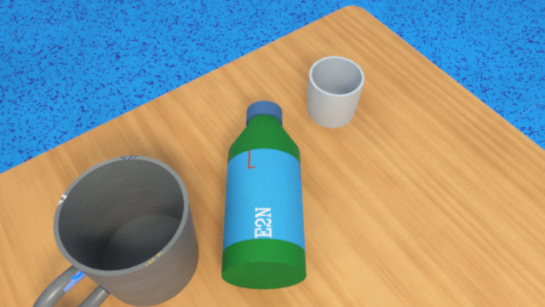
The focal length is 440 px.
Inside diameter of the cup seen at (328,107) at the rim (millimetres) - 42mm
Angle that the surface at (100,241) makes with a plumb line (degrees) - 3°
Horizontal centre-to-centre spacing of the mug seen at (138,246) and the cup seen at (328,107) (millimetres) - 204mm
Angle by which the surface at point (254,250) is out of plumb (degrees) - 78°
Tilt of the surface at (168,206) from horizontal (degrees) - 87°
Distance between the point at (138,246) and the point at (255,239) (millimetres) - 103mm
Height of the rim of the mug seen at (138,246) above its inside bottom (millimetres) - 73mm
